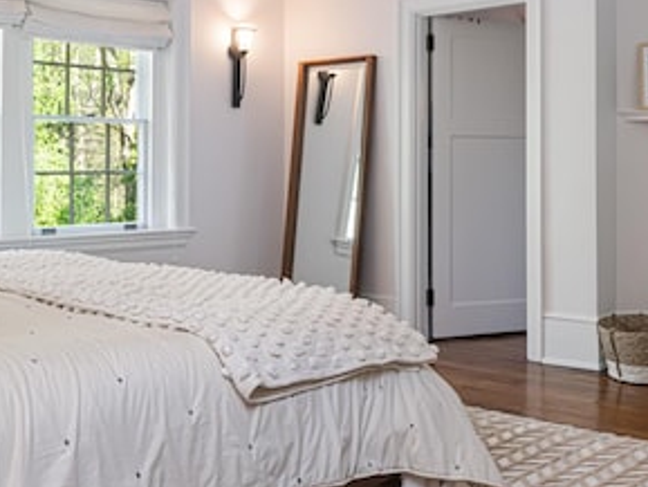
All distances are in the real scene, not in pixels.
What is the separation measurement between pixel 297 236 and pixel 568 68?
6.87 feet

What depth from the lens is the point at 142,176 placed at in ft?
19.5

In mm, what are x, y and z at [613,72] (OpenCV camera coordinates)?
(1535, -905, 5134)

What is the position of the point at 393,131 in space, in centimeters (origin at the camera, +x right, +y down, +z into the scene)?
(43, -68, 601)

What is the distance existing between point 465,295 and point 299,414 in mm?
4270

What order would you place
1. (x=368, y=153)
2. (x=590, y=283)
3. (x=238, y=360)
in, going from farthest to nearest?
(x=368, y=153) → (x=590, y=283) → (x=238, y=360)

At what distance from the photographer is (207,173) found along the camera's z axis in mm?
6127

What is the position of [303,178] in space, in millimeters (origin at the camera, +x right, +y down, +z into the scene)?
(-122, -417, 6400)

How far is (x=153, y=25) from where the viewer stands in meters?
5.79

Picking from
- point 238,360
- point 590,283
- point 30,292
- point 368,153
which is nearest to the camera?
point 238,360

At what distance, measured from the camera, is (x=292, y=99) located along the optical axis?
650 centimetres

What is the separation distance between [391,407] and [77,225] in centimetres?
374

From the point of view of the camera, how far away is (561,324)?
525 cm

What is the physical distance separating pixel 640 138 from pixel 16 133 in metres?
3.29

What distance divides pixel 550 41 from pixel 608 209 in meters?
0.96

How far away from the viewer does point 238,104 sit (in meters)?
6.26

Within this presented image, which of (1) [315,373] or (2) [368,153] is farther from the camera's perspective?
(2) [368,153]

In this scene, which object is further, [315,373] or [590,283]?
[590,283]

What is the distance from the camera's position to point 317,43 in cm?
638

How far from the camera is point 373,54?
609 centimetres

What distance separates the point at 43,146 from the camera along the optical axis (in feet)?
18.1

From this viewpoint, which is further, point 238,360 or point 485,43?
point 485,43

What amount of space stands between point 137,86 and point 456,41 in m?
1.95
